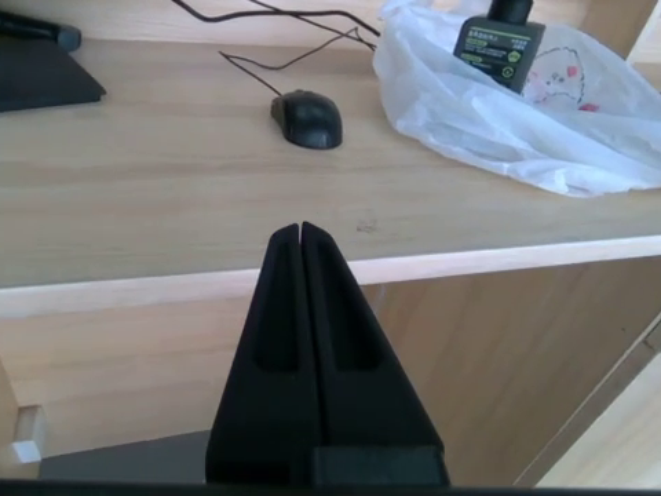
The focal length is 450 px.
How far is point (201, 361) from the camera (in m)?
1.01
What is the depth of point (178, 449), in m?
1.14
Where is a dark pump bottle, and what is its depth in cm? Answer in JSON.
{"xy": [500, 50], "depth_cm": 39.6}
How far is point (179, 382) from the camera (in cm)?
104.0
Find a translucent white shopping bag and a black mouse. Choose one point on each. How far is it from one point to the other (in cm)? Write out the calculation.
Translucent white shopping bag: pixel (544, 112), depth ≈ 34.1 cm
Black mouse: pixel (309, 117), depth ≈ 37.6 cm
Difference in the image plane ≈ 18.1 cm
Depth difference = 37.6 - 34.1 = 3.5 cm
Total distance = sqrt(difference in the image plane^2 + depth difference^2) = sqrt(18.1^2 + 3.5^2) = 18.4 cm
